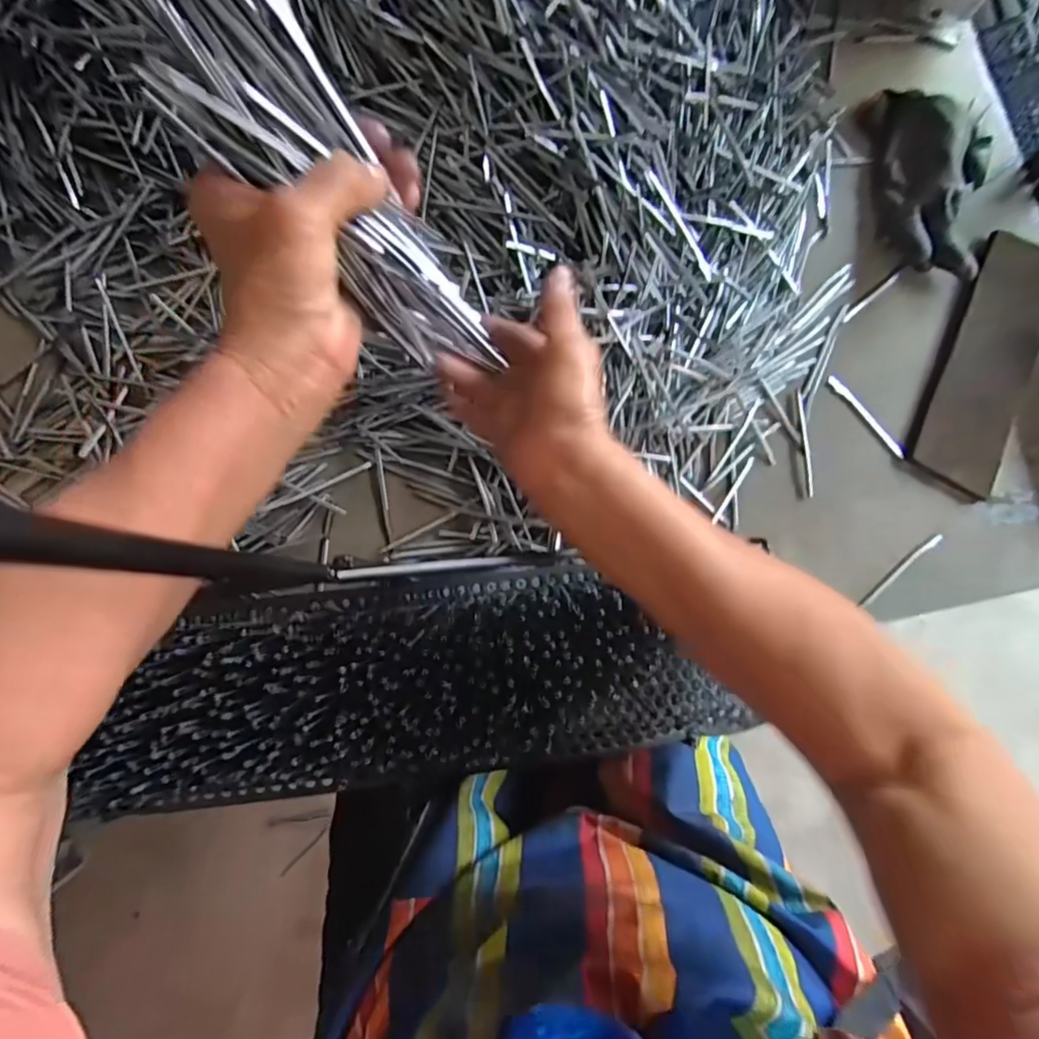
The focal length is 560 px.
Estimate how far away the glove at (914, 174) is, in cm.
54.2
